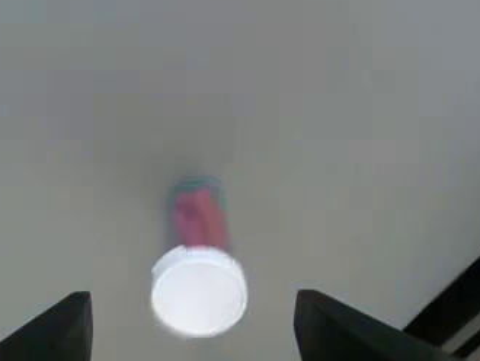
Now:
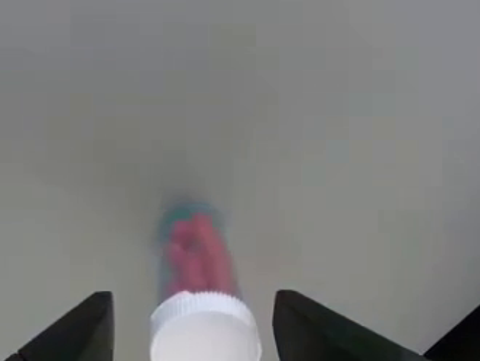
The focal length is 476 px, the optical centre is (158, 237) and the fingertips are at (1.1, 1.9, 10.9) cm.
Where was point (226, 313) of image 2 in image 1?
[218, 265]
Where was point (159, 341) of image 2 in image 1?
[159, 287]
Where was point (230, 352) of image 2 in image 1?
[224, 296]
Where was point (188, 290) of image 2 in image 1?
[184, 245]
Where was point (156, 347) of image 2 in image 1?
[156, 292]
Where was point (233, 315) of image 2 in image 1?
[224, 266]
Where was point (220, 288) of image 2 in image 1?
[213, 245]
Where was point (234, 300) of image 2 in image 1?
[226, 255]
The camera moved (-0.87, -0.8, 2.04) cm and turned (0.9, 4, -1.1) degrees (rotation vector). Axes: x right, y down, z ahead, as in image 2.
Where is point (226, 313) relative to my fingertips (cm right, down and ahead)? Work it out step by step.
Same point in image 1: (218, 265)
Lens distortion: small
Corrected for the turn = (218, 265) rotated by (-0.9, -4, 1.1) degrees = (184, 273)
Disparity in x = 184 − 226 = -42 px
Pixels from centre = 184 − 158 = 26 px
Depth = (focal length × move right − pixels from centre × move ahead) ÷ disparity = (476 × (-0.87) − 26 × 2.04) ÷ (-42) = (-414.12 − 53.04) ÷ (-42) = -467.16 ÷ (-42) = 11.1 cm
Right of the camera = (x − centre x) × depth ÷ focal length = (226 − 158) × 11.1 ÷ 476 = 1.6 cm
Down from the camera = (y − centre y) × depth ÷ focal length = (313 − 237) × 11.1 ÷ 476 = 1.8 cm
Offset = (right, down, depth) − fingertips = (1.6, 1.8, 11.1) − (1.1, 1.9, 10.9) = (0.5, -0.1, 0.2) cm
Between the fingers? yes
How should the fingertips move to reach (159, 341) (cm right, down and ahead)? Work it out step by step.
Same point in image 1: (159, 287)
Lens distortion: small
Corrected for the turn = (159, 287) rotated by (-0.9, -4, 1.1) degrees = (125, 294)
Disparity in y = 294 − 341 = -47 px
Pixels from centre = 294 − 237 = 57 px
Depth = (focal length × move down − pixels from centre × move ahead) ÷ disparity = (476 × (-0.8) − 57 × 2.04) ÷ (-47) = (-380.8 − 116.28) ÷ (-47) = -497.08 ÷ (-47) = 10.6 cm
Right of the camera = (x − centre x) × depth ÷ focal length = (159 − 158) × 10.6 ÷ 476 = 0.0 cm
Down from the camera = (y − centre y) × depth ÷ focal length = (341 − 237) × 10.6 ÷ 476 = 2.3 cm
Offset = (right, down, depth) − fingertips = (0.0, 2.3, 10.6) − (1.1, 1.9, 10.9) = (-1.1, 0.4, -0.3) cm
Between the fingers? yes
